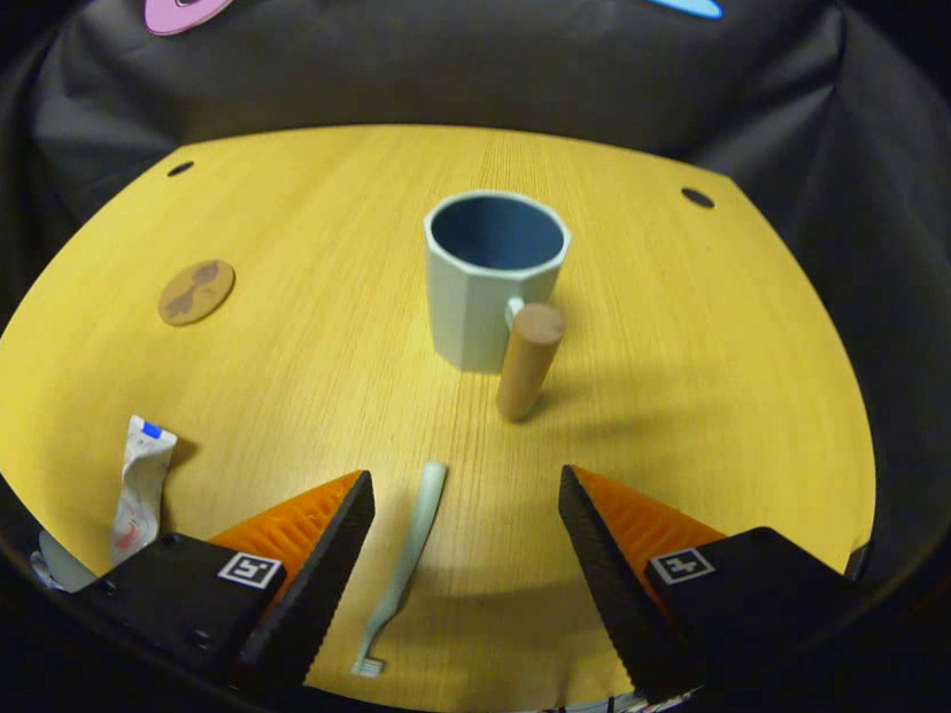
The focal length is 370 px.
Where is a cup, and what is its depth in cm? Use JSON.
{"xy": [492, 279], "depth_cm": 17.3}
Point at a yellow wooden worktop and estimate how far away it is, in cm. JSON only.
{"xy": [307, 359], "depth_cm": 24.8}
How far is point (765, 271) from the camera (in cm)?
35.0
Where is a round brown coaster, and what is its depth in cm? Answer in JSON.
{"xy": [198, 291], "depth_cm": 27.9}
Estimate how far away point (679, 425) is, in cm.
22.6
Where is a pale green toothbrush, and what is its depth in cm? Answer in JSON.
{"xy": [402, 566], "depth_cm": 15.7}
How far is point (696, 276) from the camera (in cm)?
32.9
